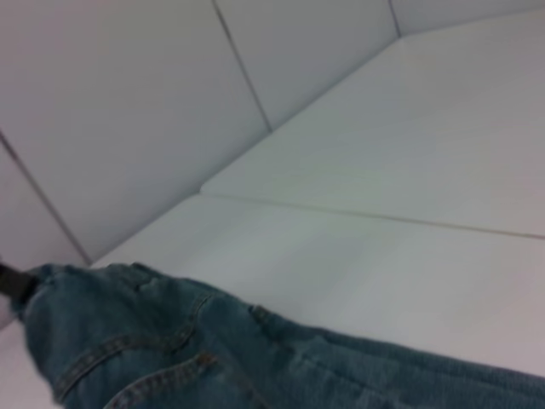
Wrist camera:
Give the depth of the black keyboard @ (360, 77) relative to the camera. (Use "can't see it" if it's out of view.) can't see it
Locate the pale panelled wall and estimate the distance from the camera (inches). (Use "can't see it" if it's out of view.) (129, 102), 28.8 in
